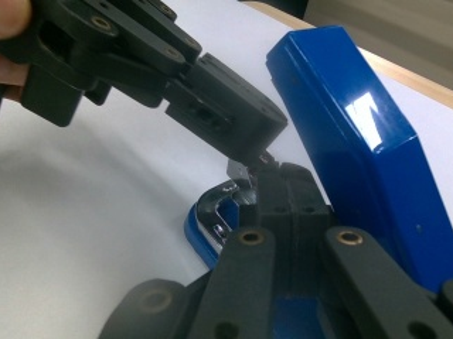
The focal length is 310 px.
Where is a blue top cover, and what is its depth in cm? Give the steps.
Pixel: (358, 136)
Endpoints: (322, 181), (416, 136)
Size in the image = sqrt((416 - 322)^2 + (181 - 136)^2) = 104 px
Physical size: about 2.4 cm
Distance from the camera = focal length * physical size / size in the image = 310 * 2.4 / 104 = 7.2 cm
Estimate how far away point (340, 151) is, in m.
0.071
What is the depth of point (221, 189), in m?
0.142
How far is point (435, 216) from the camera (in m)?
0.071
